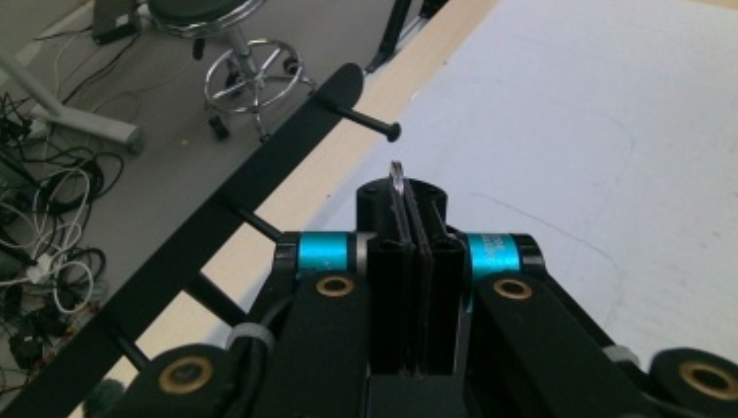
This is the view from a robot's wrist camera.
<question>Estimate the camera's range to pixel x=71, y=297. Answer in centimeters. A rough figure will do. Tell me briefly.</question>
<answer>Along the camera's viewing axis, pixel x=71, y=297 is 114 cm out.</answer>
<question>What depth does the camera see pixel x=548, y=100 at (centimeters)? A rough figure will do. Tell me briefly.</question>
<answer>Measured from the camera, pixel x=548, y=100 is 43 cm away.</answer>
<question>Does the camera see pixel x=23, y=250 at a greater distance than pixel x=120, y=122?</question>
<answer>no</answer>
